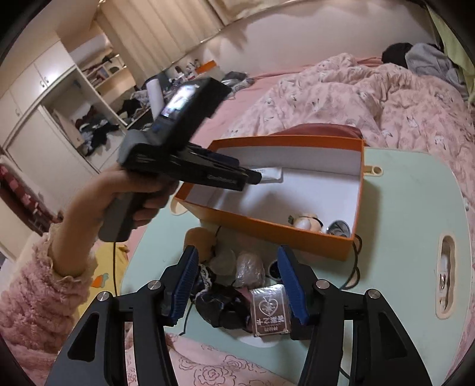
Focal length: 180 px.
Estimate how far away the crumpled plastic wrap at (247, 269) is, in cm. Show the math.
True span ≈ 3.6 cm
Endpoints: (236, 268), (265, 272)
Span in the image = √((265 − 236)² + (272 − 268)²) = 29 px
Depth = focal length × true span ÷ span in the image = 180 × 3.6 ÷ 29 = 22.3 cm
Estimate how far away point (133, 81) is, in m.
1.790
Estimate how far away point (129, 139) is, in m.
0.149
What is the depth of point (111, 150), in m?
1.612
